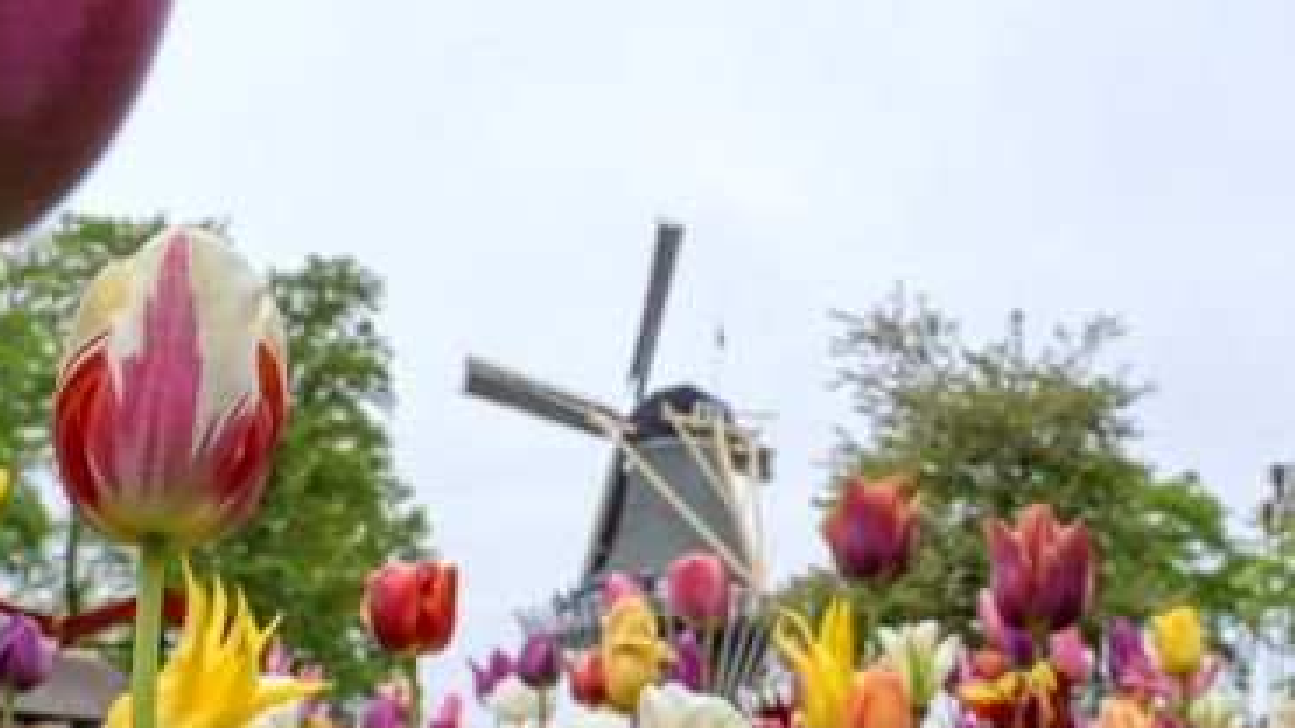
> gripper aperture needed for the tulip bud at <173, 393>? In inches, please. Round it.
2 in
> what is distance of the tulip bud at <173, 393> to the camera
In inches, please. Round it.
28 in
